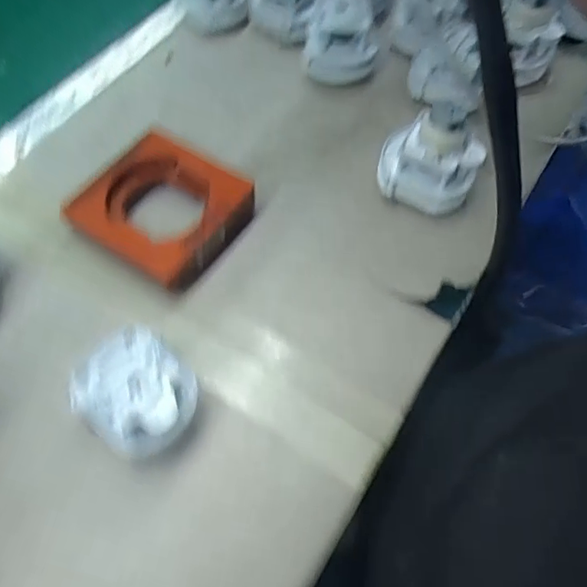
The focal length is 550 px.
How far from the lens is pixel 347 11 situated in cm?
43.1

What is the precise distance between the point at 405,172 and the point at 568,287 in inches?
23.60

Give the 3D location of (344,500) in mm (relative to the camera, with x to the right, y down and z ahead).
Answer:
(29, 120, 316)

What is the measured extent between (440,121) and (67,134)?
28.2 centimetres

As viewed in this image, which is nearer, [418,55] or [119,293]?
[119,293]

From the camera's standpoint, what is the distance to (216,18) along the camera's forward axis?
47.1 centimetres

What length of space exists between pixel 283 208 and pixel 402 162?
3.70 inches

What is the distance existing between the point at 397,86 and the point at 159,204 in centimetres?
23.1

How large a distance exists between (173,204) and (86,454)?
174 millimetres

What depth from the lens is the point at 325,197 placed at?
440mm

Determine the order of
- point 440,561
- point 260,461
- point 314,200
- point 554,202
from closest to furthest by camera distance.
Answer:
point 440,561
point 260,461
point 314,200
point 554,202

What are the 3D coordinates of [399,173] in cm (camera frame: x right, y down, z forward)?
(7.6, -8.6, 39.3)

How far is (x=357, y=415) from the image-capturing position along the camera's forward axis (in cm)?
34.1

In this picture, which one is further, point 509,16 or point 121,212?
point 509,16

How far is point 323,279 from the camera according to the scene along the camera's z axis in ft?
1.279

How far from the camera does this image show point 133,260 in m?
0.369

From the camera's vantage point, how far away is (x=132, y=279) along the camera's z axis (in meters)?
0.367

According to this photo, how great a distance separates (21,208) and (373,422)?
0.933 feet

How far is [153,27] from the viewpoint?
0.495 metres

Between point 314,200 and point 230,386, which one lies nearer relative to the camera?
point 230,386

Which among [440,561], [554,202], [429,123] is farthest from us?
[554,202]

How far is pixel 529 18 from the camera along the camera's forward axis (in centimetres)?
44.4

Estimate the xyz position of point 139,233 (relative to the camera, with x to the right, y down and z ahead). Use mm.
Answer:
(-105, -41, 372)
